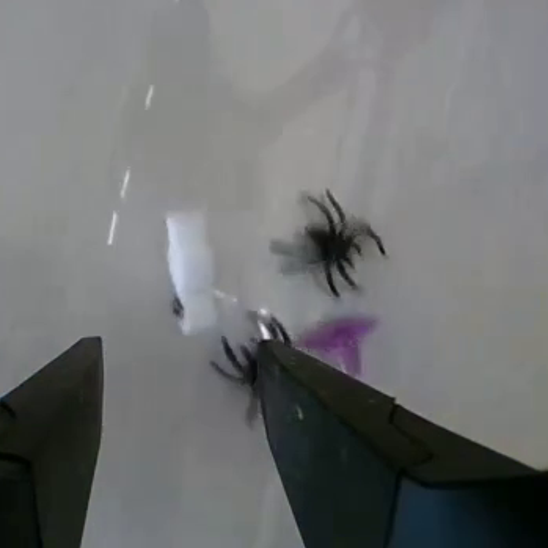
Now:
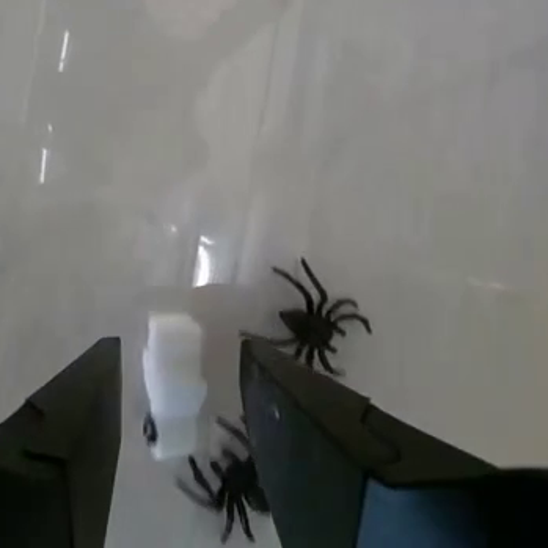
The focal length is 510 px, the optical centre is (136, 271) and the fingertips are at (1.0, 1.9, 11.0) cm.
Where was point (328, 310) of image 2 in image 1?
[348, 235]
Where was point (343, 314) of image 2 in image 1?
[359, 233]
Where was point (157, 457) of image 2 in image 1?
[185, 330]
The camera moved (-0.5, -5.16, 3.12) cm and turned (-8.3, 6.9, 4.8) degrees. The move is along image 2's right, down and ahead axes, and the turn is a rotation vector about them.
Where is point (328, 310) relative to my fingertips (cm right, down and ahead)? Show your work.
In image 1: (348, 235)
Lens distortion: small
Corrected for the turn = (348, 235) rotated by (8.3, -6.9, -4.8) degrees = (276, 148)
Disparity in y = 148 − 310 = -162 px
Pixels from centre = 148 − 271 = -123 px
Depth = (focal length × move down − pixels from centre × move ahead) / disparity = (510 × (-5.16) − (-123) × 3.12) / (-162) = (-2631.6 − (-383.76)) / (-162) = -2247.84 / (-162) = 13.9 cm
Right of the camera = (x − centre x) × depth / focal length = (328 − 136) × 13.9 / 510 = 5.2 cm
Down from the camera = (y − centre y) × depth / focal length = (310 − 271) × 13.9 / 510 = 1.1 cm
Offset = (right, down, depth) − fingertips = (5.2, 1.1, 13.9) − (1.0, 1.9, 11.0) = (4.2, -0.8, 2.9) cm
Between the fingers? no
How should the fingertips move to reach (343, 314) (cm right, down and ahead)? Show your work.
In image 1: (359, 233)
Lens distortion: small
Corrected for the turn = (359, 233) rotated by (8.3, -6.9, -4.8) degrees = (287, 145)
Disparity in y = 145 − 314 = -169 px
Pixels from centre = 145 − 271 = -126 px
Depth = (focal length × move down − pixels from centre × move ahead) / disparity = (510 × (-5.16) − (-126) × 3.12) / (-169) = (-2631.6 − (-393.12)) / (-169) = -2238.48 / (-169) = 13.2 cm
Right of the camera = (x − centre x) × depth / focal length = (343 − 136) × 13.2 / 510 = 5.4 cm
Down from the camera = (y − centre y) × depth / focal length = (314 − 271) × 13.2 / 510 = 1.1 cm
Offset = (right, down, depth) − fingertips = (5.4, 1.1, 13.2) − (1.0, 1.9, 11.0) = (4.4, -0.8, 2.2) cm
Between the fingers? no
